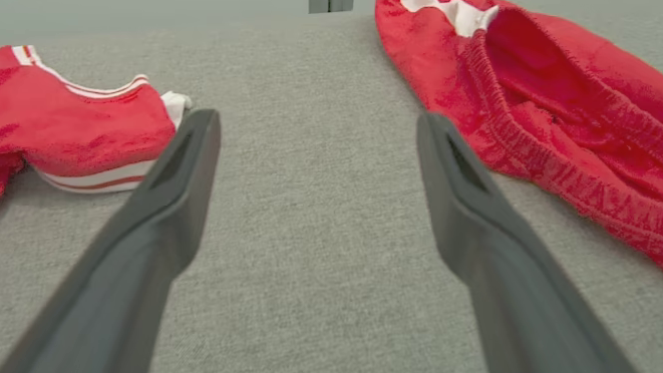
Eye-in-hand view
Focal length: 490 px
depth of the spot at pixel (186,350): 0.206 meters
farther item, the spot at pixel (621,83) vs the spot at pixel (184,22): the spot at pixel (184,22)
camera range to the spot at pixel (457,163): 0.094 meters
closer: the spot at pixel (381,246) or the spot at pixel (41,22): the spot at pixel (381,246)
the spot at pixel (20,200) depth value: 0.253 meters
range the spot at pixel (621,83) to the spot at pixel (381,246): 0.177 meters
